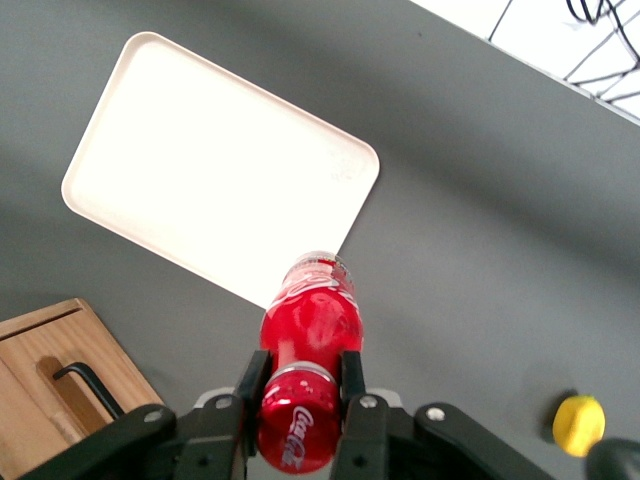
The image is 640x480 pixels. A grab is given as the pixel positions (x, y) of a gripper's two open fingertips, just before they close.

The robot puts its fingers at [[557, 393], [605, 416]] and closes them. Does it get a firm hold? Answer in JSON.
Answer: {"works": true}

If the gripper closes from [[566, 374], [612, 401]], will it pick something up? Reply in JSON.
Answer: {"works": false, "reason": "slips"}

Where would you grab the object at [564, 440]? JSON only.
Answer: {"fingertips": [[551, 442], [603, 407]]}

